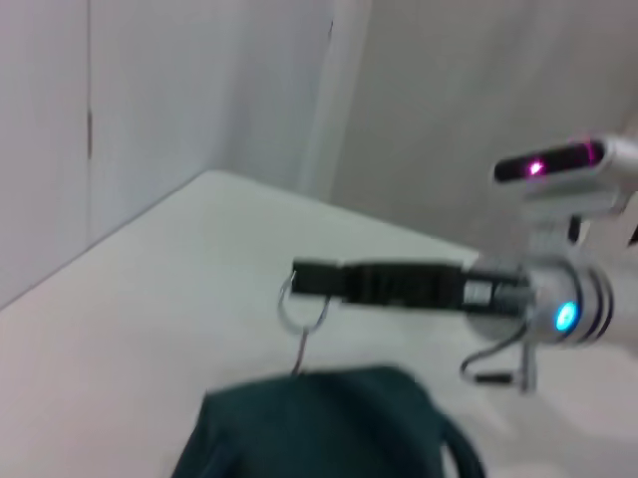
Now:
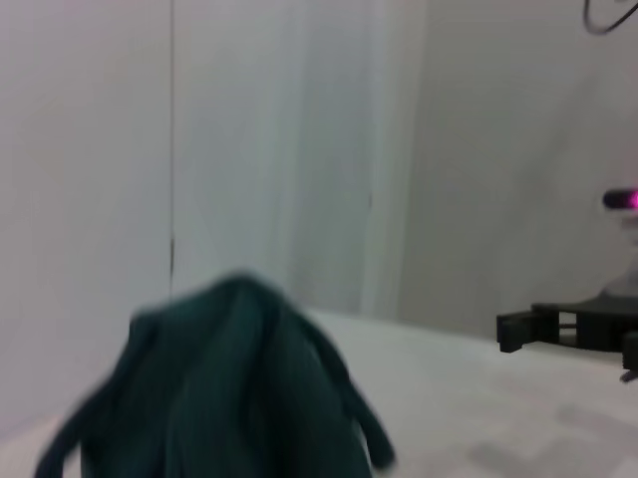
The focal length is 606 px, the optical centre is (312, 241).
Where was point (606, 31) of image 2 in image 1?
out of view
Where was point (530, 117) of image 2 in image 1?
out of view
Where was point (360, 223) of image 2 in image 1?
[306, 73]
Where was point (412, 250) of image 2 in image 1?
[357, 95]
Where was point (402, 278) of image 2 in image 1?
[342, 124]
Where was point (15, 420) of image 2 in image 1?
out of view
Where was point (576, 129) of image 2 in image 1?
out of view
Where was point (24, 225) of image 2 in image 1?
out of view
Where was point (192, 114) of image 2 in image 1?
out of view
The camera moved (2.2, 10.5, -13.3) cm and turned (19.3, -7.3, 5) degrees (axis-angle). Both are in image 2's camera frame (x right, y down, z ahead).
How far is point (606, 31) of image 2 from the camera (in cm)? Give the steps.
In image 1: out of view, so can't triangulate
Depth ~ 135.7 cm
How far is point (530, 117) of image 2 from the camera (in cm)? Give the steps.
In image 1: out of view, so can't triangulate
Depth ~ 144.1 cm
